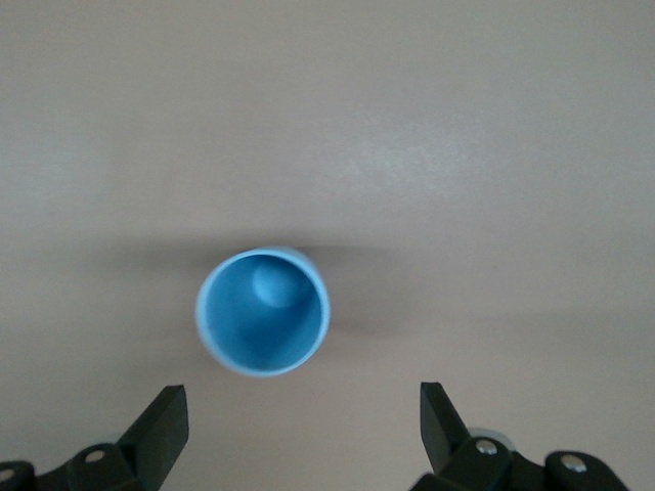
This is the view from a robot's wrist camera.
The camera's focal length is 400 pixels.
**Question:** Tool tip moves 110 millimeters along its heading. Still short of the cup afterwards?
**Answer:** yes

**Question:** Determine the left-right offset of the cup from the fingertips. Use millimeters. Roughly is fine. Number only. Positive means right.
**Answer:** -44

